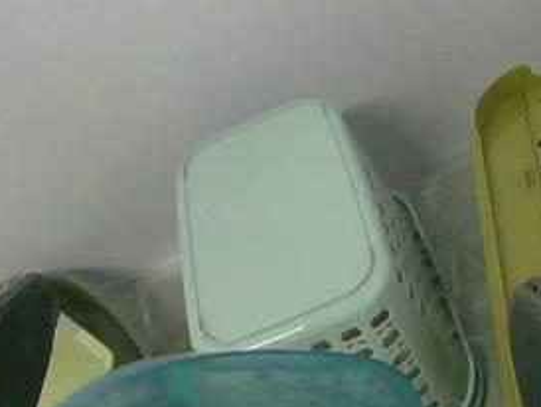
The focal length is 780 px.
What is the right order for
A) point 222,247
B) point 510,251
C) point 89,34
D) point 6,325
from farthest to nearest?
point 89,34 → point 222,247 → point 510,251 → point 6,325

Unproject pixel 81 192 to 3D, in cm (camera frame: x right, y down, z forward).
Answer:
(-18.7, -1.1, 78.1)

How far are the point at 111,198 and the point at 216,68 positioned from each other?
187 mm

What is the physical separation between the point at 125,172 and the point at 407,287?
340 millimetres

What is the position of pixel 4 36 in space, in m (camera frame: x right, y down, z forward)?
(-0.222, -0.140, 0.659)

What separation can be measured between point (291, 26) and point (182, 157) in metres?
0.174

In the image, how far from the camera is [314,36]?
0.678 meters

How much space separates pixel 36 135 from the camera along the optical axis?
0.731 metres

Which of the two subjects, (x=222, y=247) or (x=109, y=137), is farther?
(x=109, y=137)

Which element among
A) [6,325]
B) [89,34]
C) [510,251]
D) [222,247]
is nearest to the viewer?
[6,325]

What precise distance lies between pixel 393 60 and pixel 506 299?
0.952 feet

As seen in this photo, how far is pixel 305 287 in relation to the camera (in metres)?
0.529

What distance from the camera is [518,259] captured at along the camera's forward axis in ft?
1.648

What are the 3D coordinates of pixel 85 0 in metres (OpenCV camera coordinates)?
(-0.151, -0.166, 0.643)

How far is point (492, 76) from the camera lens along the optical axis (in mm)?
719

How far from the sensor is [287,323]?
0.519 meters

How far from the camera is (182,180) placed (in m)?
0.667

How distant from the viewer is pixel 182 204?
64.7 centimetres

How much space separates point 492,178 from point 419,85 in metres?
0.192

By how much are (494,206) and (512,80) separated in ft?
0.382

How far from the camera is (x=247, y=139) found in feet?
2.175

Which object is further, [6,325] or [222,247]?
[222,247]
